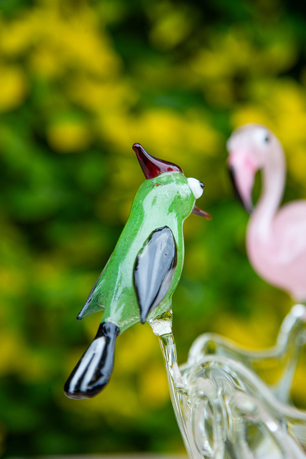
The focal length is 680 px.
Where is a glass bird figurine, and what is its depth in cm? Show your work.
Pixel: (137, 268)
Edges: (84, 397), (179, 167)
Apparent span = √((179 - 84)² + (397 - 167)²) = 249 px
Real span ≈ 4.6 cm
Distance from the camera = focal length × real span / apparent span = 680 × 4.6 / 249 = 12.6 cm
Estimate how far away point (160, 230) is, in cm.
12.6
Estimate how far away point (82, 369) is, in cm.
11.8
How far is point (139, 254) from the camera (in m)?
0.12
